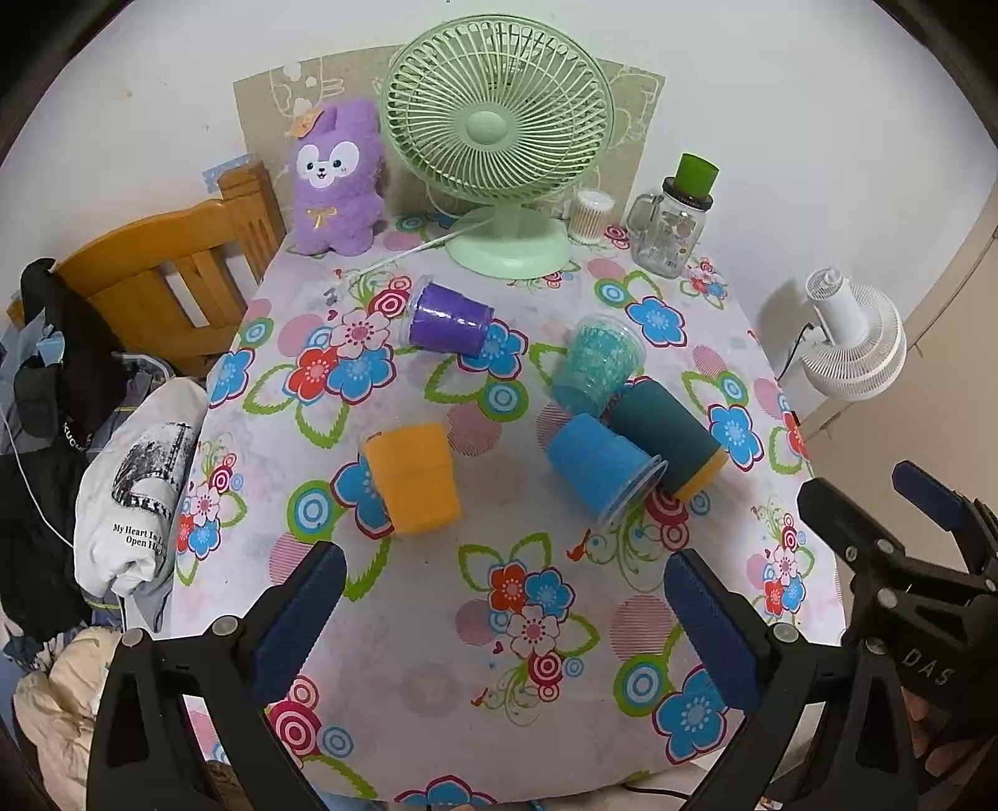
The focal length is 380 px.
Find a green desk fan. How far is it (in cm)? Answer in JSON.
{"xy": [497, 111], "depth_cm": 23.3}
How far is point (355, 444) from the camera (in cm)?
33.3
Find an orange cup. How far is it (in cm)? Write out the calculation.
Pixel: (410, 463)
Opposite edges: (377, 488), (452, 469)
Size in pixels = sqrt((452 - 377)**2 + (488 - 469)**2) = 77 px
Physical size ~ 5.8 cm
Depth = focal length * physical size / size in pixels = 380 * 5.8 / 77 = 28.6 cm
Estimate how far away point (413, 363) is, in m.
0.381
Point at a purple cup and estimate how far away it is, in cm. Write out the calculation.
Pixel: (445, 319)
Opposite edges: (436, 351), (456, 291)
Size in pixels = sqrt((456 - 436)**2 + (351 - 291)**2) = 63 px
Physical size ~ 6.2 cm
Depth = focal length * physical size / size in pixels = 380 * 6.2 / 63 = 37.4 cm
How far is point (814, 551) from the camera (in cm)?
31.2
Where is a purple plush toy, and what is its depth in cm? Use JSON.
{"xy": [337, 159], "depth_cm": 35.6}
